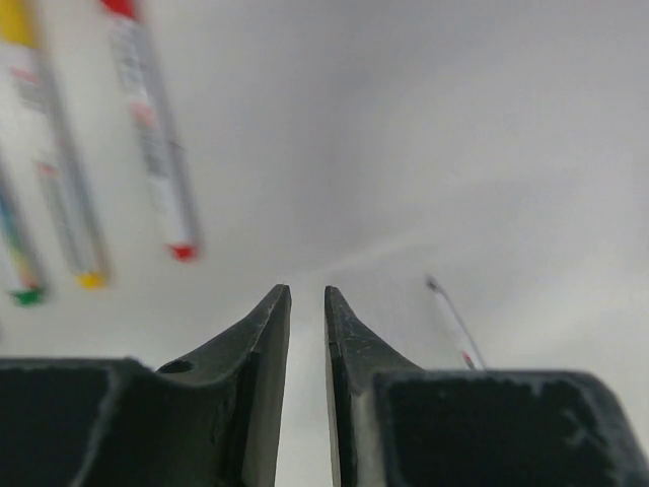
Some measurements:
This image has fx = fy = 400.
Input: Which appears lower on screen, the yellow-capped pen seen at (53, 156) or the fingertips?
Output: The fingertips are lower in the image.
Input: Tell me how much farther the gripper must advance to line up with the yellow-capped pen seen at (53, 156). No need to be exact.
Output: Around 2 inches to go.
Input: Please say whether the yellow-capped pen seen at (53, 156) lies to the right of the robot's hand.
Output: no
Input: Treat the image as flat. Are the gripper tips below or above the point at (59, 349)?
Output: The gripper tips appear above the point at (59, 349) in the image.
